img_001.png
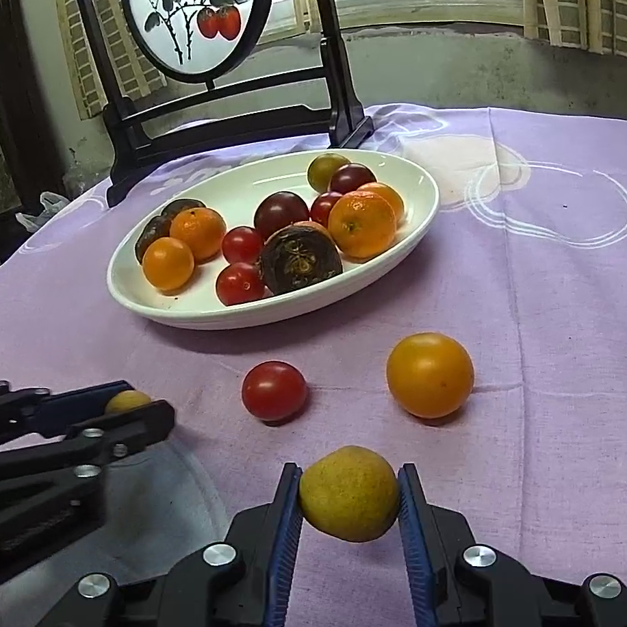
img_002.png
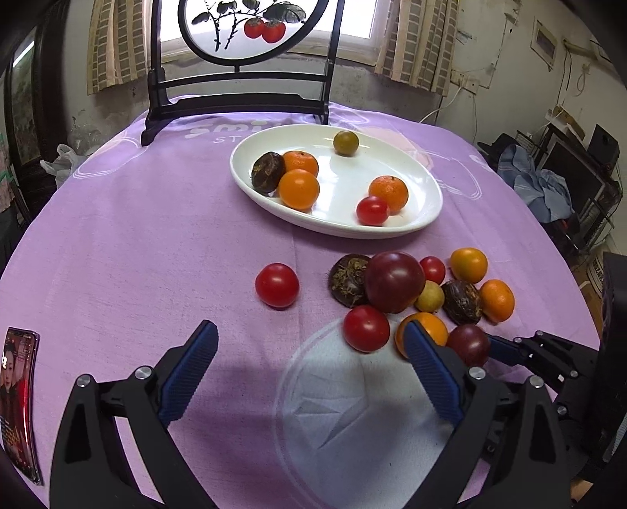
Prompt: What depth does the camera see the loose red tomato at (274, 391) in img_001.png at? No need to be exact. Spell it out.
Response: one hundred ninety-three millimetres

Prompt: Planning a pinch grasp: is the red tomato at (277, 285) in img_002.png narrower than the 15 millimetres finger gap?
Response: no

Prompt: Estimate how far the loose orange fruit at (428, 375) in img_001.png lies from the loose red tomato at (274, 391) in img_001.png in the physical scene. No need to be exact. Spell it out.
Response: seventy-one millimetres

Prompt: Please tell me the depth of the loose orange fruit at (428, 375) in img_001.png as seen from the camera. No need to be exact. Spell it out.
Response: one hundred seventy-four millimetres

